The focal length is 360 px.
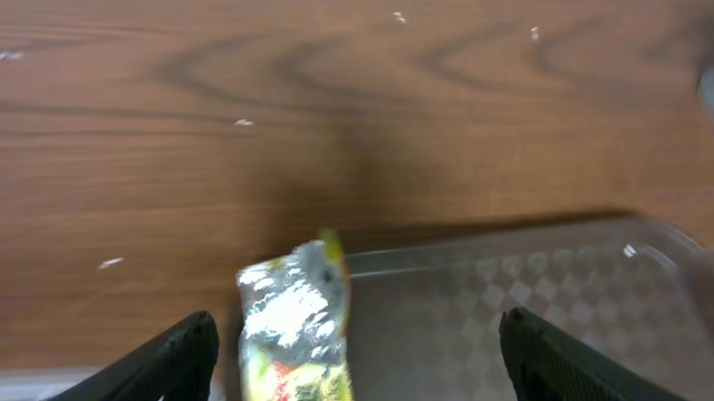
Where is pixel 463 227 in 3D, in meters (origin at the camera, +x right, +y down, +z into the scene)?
(0.067, 0.017, 0.233)

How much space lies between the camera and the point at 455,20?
0.294 m

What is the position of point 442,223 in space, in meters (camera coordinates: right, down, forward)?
(0.053, 0.014, 0.233)

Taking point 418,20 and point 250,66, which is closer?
point 250,66

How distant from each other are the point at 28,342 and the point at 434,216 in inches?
9.58

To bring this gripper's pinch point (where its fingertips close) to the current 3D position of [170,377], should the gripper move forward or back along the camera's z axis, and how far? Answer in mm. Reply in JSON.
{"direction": "back", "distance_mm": 22}

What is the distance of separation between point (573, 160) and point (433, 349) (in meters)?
0.165

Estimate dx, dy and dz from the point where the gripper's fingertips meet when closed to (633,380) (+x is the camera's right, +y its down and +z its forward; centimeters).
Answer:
(4.6, -0.4, -3.6)

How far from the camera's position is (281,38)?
280 millimetres

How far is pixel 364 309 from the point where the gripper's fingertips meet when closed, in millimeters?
118

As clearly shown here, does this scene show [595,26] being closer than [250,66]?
No

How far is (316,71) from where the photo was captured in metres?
0.270

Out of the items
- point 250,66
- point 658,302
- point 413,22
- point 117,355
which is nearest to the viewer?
point 117,355

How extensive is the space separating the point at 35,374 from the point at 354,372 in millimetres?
171

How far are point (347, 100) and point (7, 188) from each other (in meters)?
0.227

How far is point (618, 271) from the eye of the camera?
225 mm

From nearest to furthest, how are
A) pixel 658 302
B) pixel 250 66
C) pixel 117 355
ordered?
pixel 117 355
pixel 658 302
pixel 250 66

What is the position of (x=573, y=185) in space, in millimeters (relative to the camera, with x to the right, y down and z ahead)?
(148, -11, 248)

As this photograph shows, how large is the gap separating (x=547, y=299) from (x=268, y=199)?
18.3 cm

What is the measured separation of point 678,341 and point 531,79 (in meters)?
0.196

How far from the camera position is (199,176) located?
0.777 ft

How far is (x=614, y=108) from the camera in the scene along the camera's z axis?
272 millimetres

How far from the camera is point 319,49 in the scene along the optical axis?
277mm

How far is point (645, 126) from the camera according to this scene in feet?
0.879

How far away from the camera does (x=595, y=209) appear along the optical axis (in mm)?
242

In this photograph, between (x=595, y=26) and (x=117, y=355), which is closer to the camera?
(x=117, y=355)

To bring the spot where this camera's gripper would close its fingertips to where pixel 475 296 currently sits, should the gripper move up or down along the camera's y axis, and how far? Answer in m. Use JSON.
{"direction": "down", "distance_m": 0.023}
